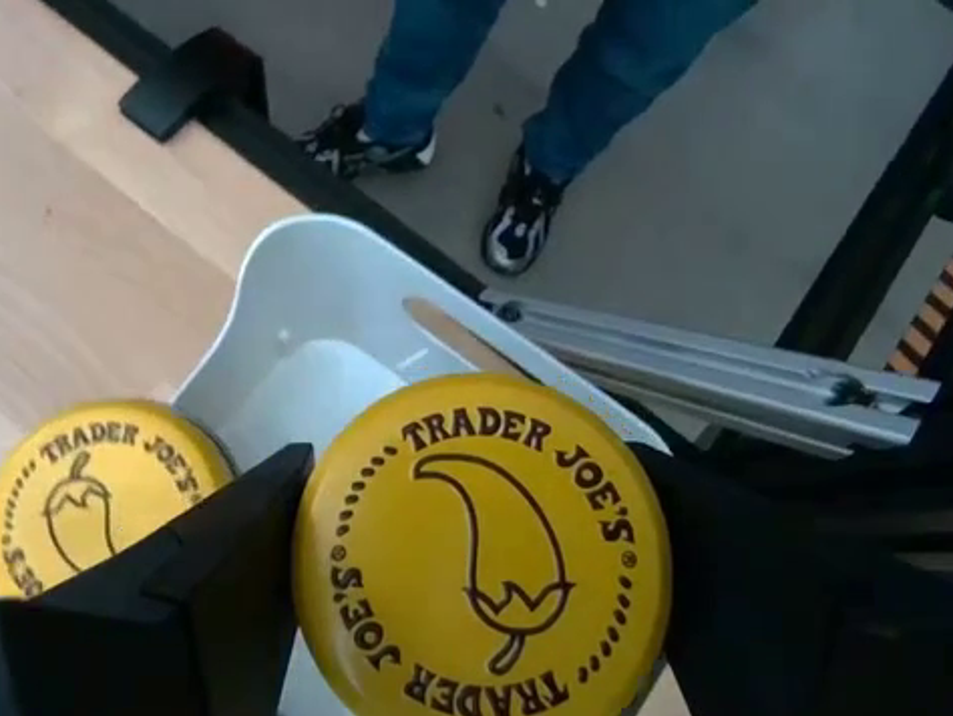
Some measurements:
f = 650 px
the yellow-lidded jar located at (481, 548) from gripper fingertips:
3 cm
